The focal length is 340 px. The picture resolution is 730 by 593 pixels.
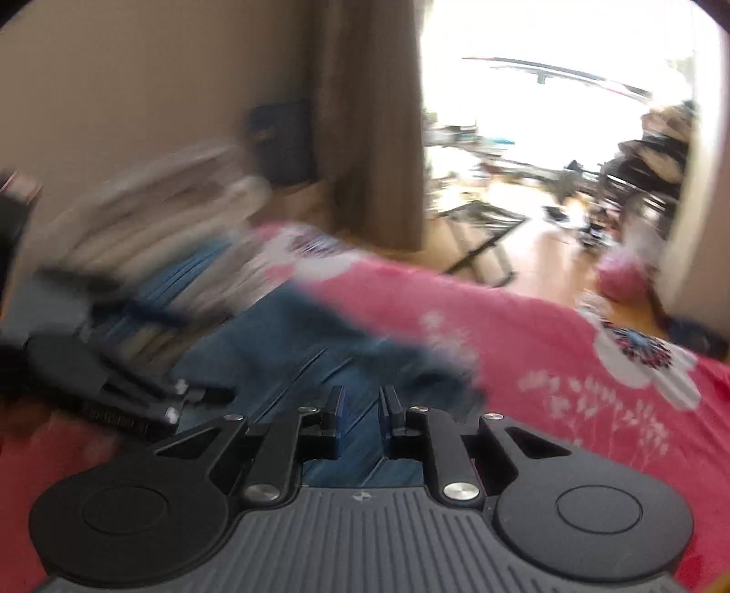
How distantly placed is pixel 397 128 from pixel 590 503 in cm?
136.6

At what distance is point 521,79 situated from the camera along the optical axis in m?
1.585

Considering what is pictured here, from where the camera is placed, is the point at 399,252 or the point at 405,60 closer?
the point at 405,60

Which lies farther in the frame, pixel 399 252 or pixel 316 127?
pixel 399 252

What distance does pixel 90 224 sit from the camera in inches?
7.96

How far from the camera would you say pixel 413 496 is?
0.057 m

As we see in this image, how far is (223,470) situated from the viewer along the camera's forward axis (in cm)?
6.7

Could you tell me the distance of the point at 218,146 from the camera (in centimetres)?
27.4

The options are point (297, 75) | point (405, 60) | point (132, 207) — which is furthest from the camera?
point (297, 75)

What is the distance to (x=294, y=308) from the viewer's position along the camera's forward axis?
11.42 inches

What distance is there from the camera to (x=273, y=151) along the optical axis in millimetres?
1255

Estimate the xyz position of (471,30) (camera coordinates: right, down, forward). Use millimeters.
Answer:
(683, -1767, 1491)

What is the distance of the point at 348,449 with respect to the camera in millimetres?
194

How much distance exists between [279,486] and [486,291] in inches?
18.43

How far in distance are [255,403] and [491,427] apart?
7.59 inches

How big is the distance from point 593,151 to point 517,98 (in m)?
0.581

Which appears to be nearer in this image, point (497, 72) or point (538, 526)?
point (538, 526)

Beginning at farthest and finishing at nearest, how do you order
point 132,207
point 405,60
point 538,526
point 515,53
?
point 515,53 > point 405,60 > point 132,207 > point 538,526

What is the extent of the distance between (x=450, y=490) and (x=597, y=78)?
2430mm

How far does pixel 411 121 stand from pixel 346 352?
3.917ft

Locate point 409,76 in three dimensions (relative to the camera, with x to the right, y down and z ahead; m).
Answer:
(0.174, -0.882, 1.036)

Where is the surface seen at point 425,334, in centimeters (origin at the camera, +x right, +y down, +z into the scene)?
(7.9, 2.5, 42.1)

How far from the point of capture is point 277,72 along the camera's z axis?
1.197 metres
